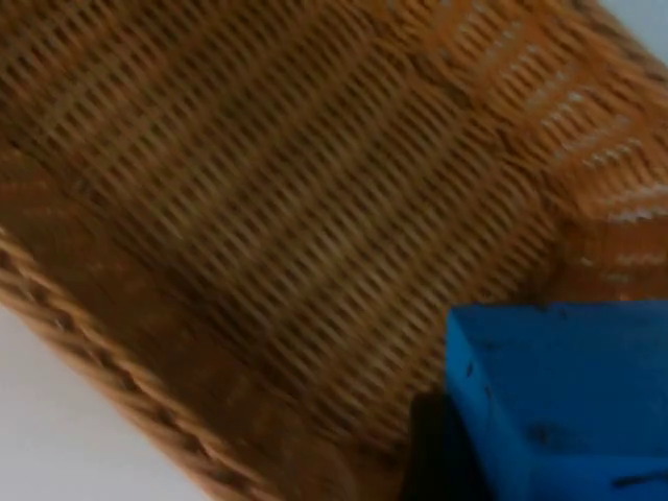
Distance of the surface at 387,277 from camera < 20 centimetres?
no
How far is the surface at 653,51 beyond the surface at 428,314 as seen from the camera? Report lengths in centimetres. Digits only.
4.5
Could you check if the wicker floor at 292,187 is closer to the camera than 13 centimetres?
no
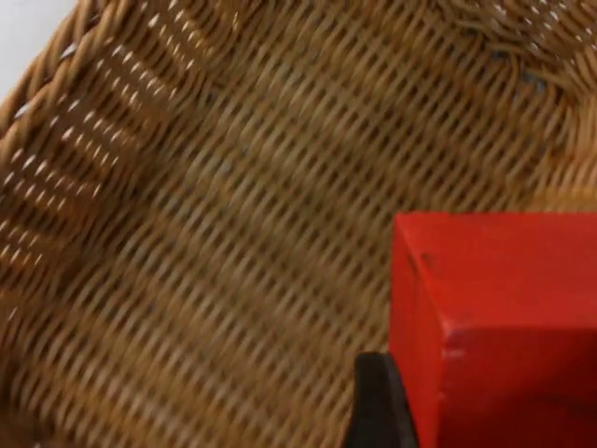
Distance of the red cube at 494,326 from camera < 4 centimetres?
no
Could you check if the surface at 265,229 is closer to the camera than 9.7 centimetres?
no
